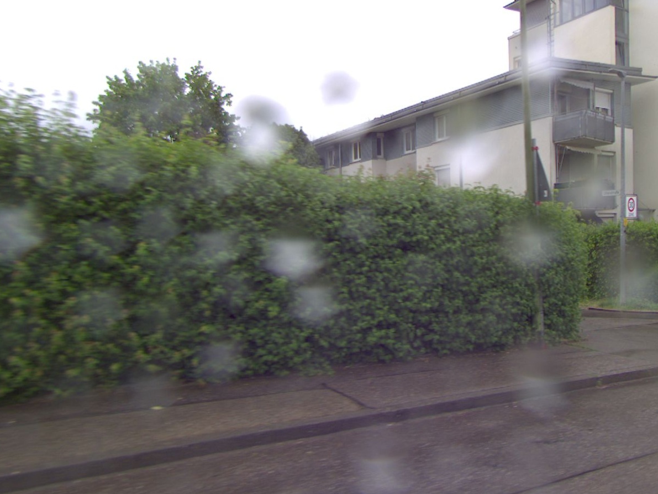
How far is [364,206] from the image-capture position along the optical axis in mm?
6504

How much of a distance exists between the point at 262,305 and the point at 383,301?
1516 mm

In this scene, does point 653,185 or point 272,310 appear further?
point 653,185

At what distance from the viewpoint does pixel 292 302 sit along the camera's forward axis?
6.05m

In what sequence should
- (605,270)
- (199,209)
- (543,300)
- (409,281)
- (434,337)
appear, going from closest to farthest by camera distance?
1. (199,209)
2. (409,281)
3. (434,337)
4. (543,300)
5. (605,270)

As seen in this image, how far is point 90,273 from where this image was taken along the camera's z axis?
5.20m

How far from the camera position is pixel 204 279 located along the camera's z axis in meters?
5.64

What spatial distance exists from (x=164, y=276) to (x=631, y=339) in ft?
24.4

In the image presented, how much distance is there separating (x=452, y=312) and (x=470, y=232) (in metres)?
1.05

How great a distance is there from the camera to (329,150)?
39.3 metres

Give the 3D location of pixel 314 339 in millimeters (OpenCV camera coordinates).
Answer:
(-159, 1038, 6342)

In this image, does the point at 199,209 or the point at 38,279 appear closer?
the point at 38,279

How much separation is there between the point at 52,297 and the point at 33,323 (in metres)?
0.28

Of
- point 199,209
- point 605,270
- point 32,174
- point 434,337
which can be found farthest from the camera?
point 605,270

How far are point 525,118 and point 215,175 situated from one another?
4.64 meters

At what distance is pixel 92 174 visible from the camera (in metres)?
5.20

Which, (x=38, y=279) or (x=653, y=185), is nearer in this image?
(x=38, y=279)

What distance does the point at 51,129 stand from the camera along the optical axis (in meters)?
5.02

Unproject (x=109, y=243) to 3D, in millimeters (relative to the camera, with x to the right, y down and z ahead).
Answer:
(-2045, -27, 5297)

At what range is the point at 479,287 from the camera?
7.22 metres

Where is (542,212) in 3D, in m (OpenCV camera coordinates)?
(3.25, -0.51, 8.03)

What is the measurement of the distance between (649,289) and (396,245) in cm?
1124

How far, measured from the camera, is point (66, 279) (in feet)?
16.8
